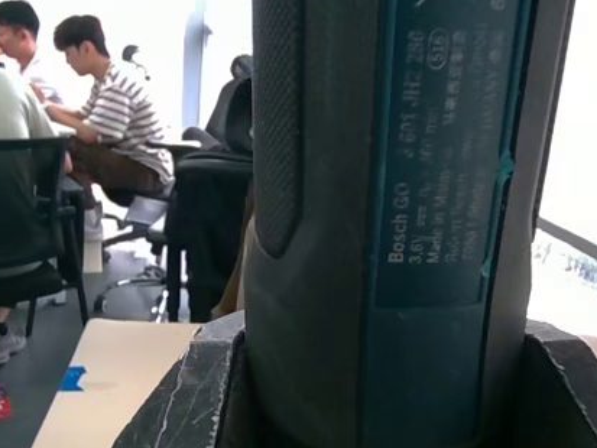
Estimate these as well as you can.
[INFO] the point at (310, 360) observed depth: 6.6 cm
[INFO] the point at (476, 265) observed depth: 6.1 cm
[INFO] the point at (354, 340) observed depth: 6.3 cm
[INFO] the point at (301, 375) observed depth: 6.7 cm
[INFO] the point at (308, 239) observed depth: 6.2 cm
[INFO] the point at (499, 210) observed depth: 6.0 cm
